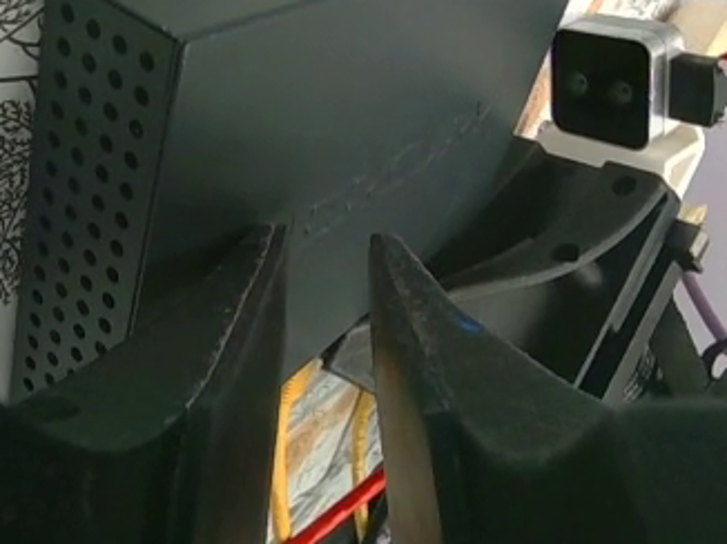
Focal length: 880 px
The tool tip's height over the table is 34 mm.
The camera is 85 mm above the table.
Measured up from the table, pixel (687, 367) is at 102 mm.
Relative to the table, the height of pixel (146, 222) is 25 mm.
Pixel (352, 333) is 27 mm above the table.
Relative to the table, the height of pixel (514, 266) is 45 mm.
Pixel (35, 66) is 0 mm above the table.
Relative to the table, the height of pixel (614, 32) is 26 mm.
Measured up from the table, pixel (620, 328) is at 77 mm.
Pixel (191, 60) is 25 mm above the table.
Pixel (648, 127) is 51 mm above the table.
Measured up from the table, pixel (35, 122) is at 0 mm.
